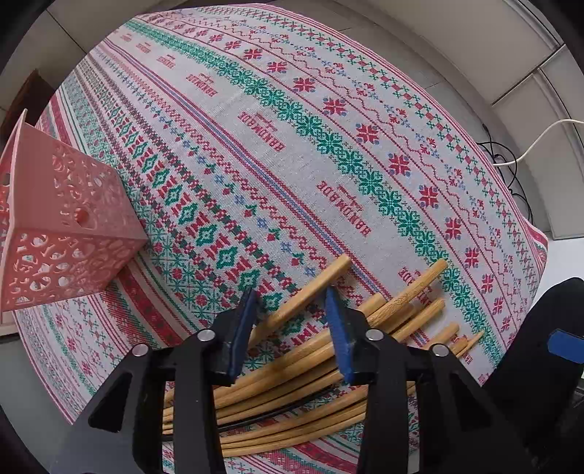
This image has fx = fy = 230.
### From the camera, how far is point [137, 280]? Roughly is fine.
That's 5 inches.

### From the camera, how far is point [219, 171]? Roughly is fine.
That's 5 inches.

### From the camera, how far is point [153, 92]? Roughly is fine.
That's 5 inches.

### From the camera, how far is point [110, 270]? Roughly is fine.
That's 4 inches.

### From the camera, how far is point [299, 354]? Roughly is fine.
That's 4 inches.

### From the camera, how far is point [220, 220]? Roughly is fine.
That's 5 inches.

